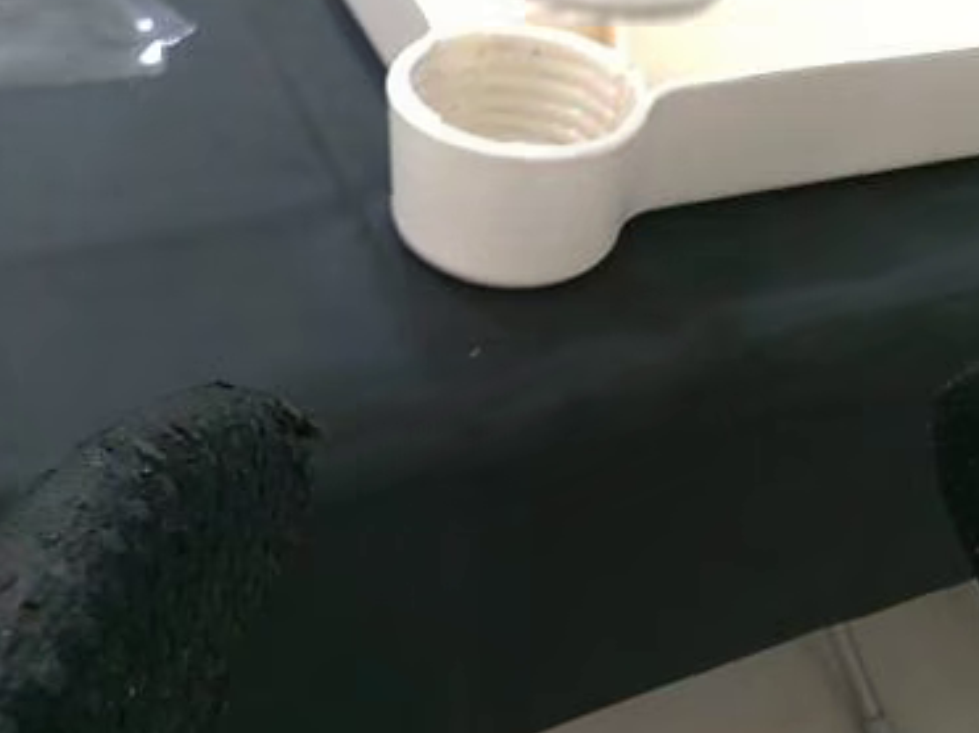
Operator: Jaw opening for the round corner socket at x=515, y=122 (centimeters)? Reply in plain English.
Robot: The real-world width of the round corner socket at x=515, y=122 is close to 5.5 cm.
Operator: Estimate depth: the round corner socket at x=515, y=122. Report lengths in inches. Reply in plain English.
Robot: The round corner socket at x=515, y=122 has a depth from the camera of 10.8 in.
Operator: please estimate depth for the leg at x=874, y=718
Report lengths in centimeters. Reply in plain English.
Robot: Along the camera's viewing axis, the leg at x=874, y=718 is 101.0 cm out.
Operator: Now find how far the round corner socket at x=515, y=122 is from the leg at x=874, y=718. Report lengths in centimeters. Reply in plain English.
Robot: A string stretched from the leg at x=874, y=718 to the round corner socket at x=515, y=122 would measure 90.9 cm.
